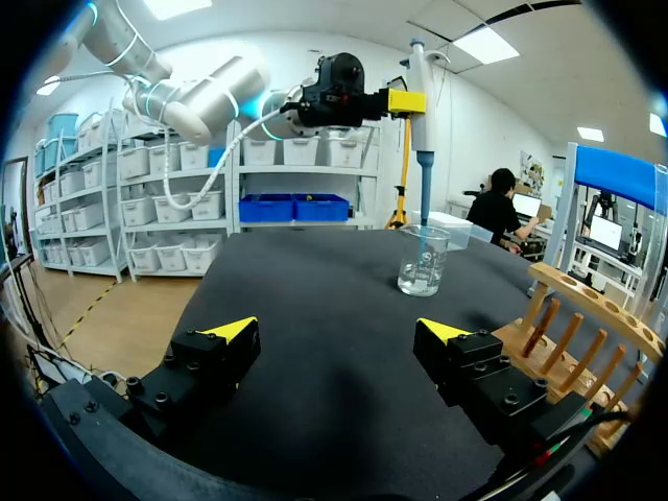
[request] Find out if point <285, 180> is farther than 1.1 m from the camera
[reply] Yes
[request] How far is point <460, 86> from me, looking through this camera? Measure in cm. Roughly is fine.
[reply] Approx. 214 cm
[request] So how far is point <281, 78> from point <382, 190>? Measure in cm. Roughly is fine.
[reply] Approx. 163 cm
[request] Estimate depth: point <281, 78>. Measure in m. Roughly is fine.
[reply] Approx. 1.70 m
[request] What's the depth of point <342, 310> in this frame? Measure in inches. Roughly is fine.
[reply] Approx. 9 in
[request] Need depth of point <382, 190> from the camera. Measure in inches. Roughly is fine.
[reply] Approx. 91 in
